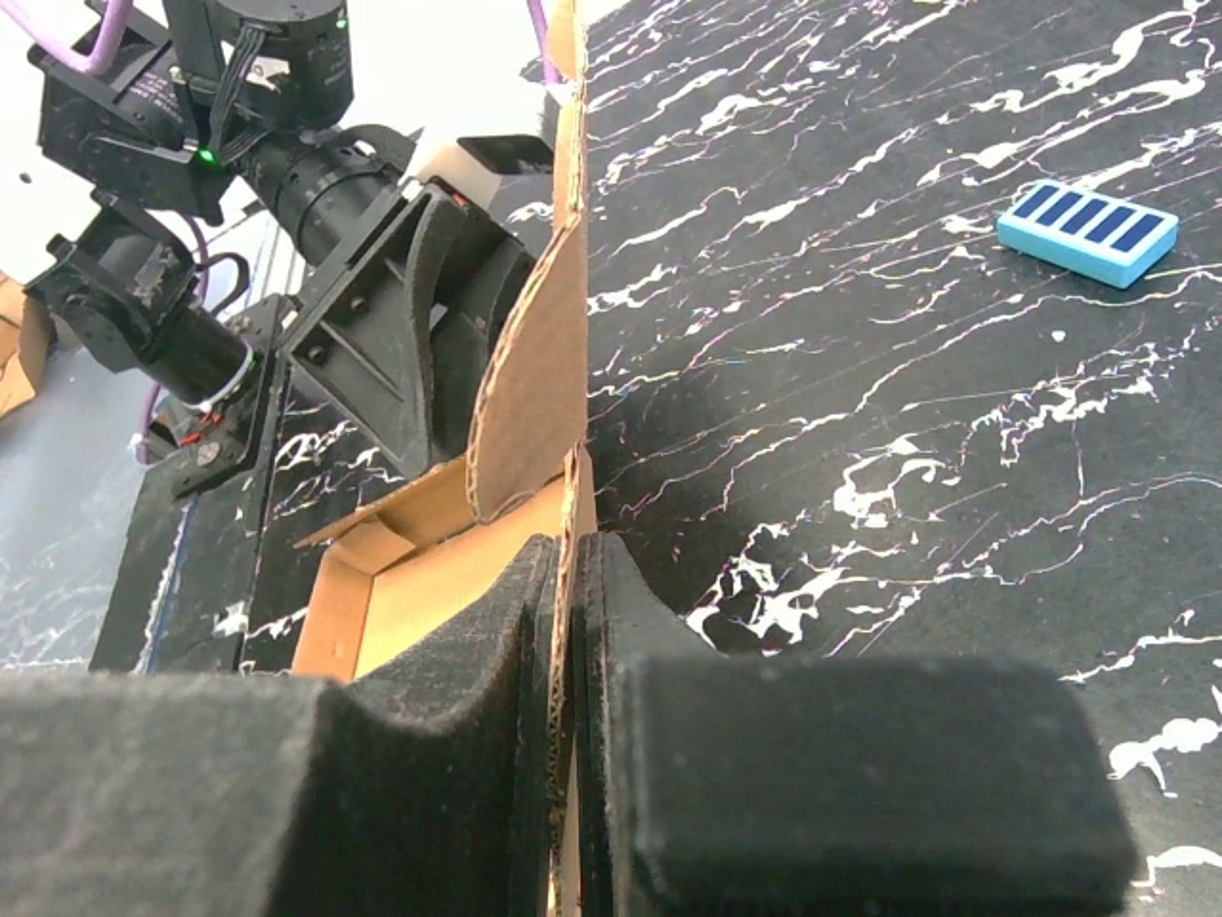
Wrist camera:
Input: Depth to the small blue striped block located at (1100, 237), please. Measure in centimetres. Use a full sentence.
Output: The small blue striped block located at (1100, 237) appears at a camera distance of 29.0 cm.
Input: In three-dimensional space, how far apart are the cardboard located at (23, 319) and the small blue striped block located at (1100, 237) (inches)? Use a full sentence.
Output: The cardboard located at (23, 319) and the small blue striped block located at (1100, 237) sit about 37.0 in from each other.
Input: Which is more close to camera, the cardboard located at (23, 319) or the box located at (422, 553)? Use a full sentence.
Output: When the cardboard located at (23, 319) and the box located at (422, 553) are compared by distance to the camera, the closer is the box.
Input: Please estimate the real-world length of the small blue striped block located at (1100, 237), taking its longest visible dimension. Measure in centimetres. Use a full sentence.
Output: Measured end to end, the small blue striped block located at (1100, 237) is approximately 5.9 cm.
